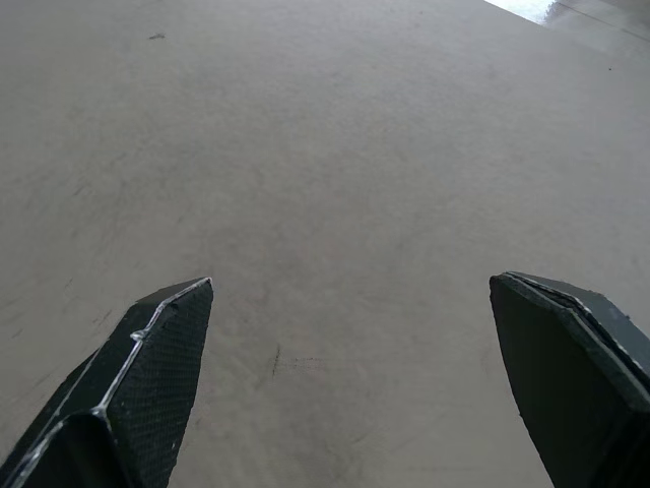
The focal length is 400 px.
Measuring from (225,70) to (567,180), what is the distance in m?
0.18

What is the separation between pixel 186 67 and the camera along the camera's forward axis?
8.63 inches

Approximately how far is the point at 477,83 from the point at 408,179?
8.2 centimetres

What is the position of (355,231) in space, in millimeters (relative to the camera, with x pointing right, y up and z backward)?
(15, 5, -166)

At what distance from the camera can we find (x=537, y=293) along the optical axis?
8.0 cm

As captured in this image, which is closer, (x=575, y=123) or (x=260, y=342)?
(x=260, y=342)

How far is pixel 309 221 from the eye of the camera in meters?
0.17

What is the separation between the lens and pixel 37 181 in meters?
0.17

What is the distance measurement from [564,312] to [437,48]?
8.22 inches

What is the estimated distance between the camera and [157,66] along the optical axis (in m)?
0.22

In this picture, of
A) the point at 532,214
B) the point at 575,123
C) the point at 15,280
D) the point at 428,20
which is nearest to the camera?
the point at 15,280

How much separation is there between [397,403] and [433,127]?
0.13m

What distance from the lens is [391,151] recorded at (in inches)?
7.50

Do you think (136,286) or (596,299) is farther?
(136,286)

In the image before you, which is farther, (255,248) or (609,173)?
(609,173)

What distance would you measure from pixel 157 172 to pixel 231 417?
0.11 m

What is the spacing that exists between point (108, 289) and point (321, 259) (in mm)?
81

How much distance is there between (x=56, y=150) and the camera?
18.5 cm

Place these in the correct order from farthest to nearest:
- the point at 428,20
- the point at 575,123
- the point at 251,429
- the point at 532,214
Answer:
the point at 428,20, the point at 575,123, the point at 532,214, the point at 251,429

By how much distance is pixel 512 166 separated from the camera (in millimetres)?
187

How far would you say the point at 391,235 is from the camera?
0.544ft

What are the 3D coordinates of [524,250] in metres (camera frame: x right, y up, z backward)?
(0.083, -0.003, -0.163)

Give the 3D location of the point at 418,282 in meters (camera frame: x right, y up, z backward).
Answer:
(0.038, -0.014, -0.154)
